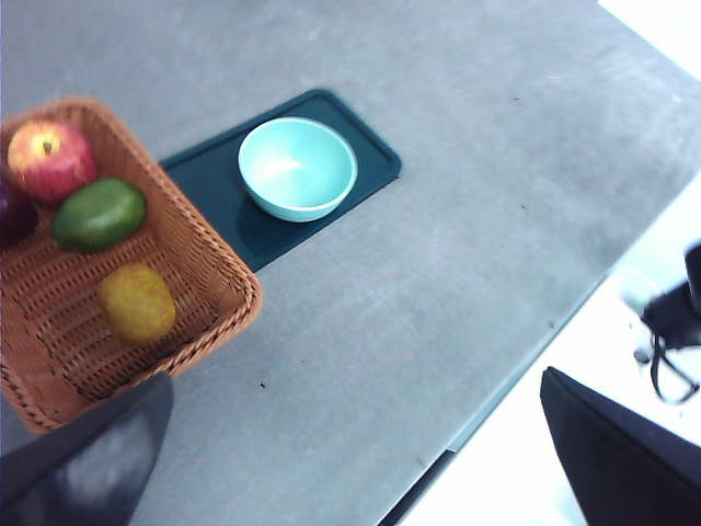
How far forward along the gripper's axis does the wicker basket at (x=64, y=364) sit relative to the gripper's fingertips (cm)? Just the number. 26
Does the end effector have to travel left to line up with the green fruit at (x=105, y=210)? Yes.
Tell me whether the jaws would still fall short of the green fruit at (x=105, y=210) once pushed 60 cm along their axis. No.
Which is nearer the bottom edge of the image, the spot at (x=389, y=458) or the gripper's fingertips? The spot at (x=389, y=458).
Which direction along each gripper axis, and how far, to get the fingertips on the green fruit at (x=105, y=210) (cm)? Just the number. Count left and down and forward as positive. +22, +4, +32
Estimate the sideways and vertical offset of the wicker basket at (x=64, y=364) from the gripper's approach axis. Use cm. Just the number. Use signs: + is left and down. +25, +15
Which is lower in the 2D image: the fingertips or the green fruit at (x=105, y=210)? The fingertips.
